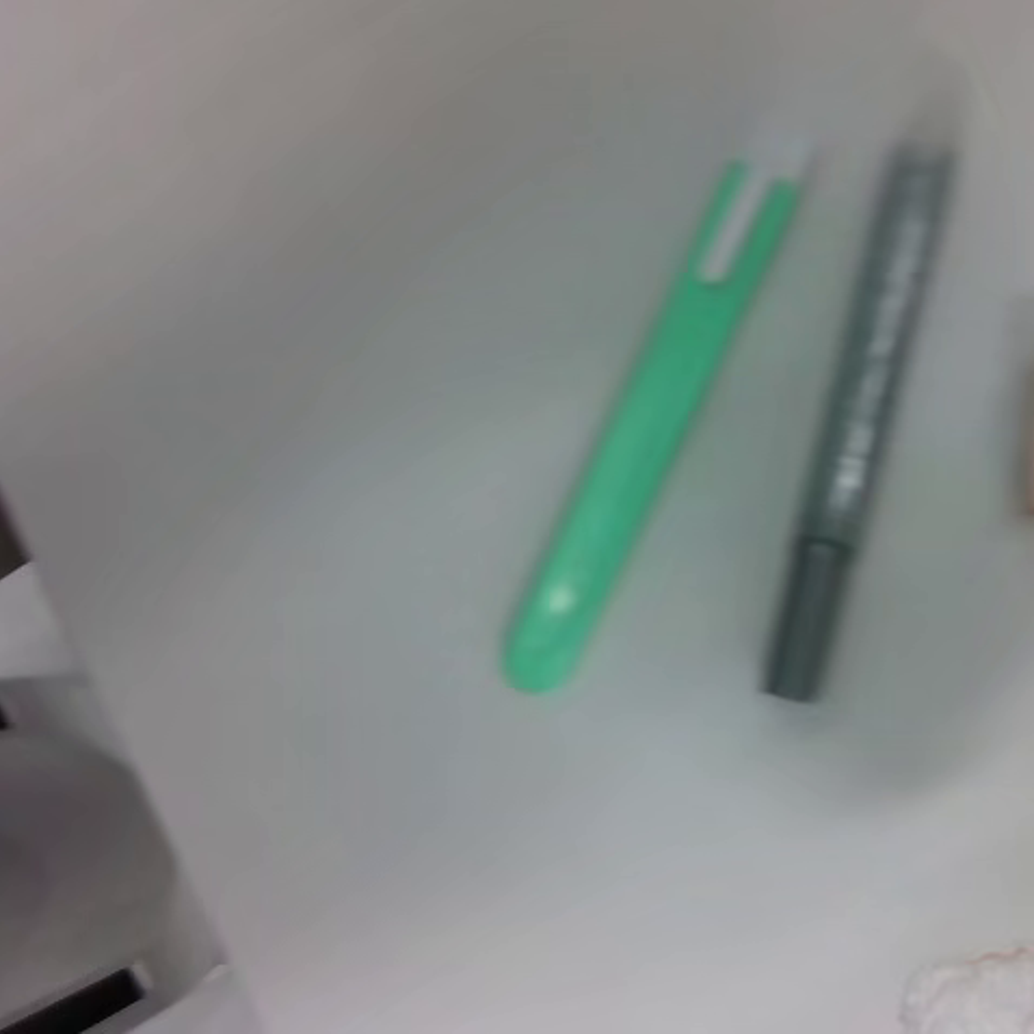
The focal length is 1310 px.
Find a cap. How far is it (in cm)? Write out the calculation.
Location: (820, 567)
Endpoints: (789, 699), (826, 542)
Size in the image = √((826 − 789)² + (699 − 542)²) = 161 px
Physical size ≈ 3.3 cm
Depth = focal length × physical size / size in the image = 1310 × 3.3 / 161 = 26.9 cm
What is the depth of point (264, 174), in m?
0.293
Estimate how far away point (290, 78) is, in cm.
29.4
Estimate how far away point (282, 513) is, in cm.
28.7
